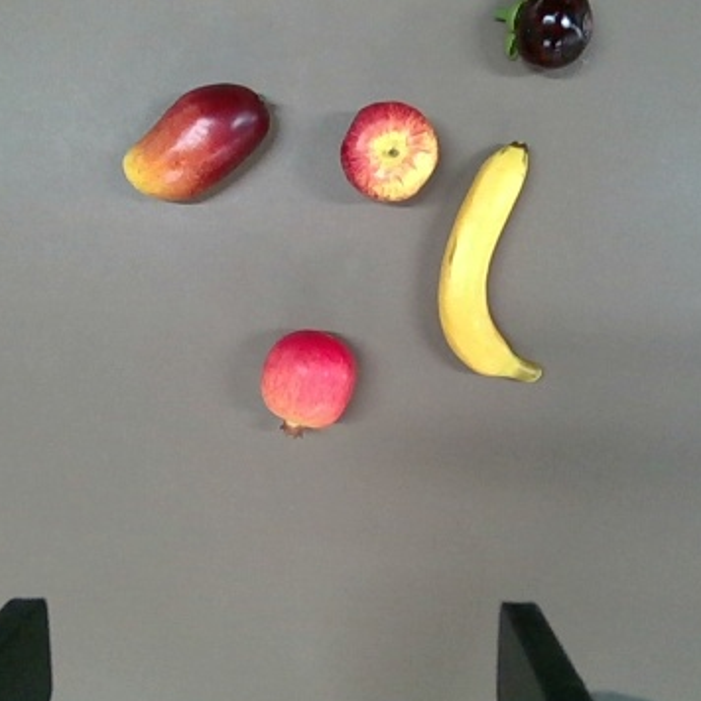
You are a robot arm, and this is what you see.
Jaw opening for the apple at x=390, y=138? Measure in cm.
The real-world width of the apple at x=390, y=138 is close to 6.8 centimeters.
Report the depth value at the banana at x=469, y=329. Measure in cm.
The banana at x=469, y=329 has a depth from the camera of 60.4 centimeters.
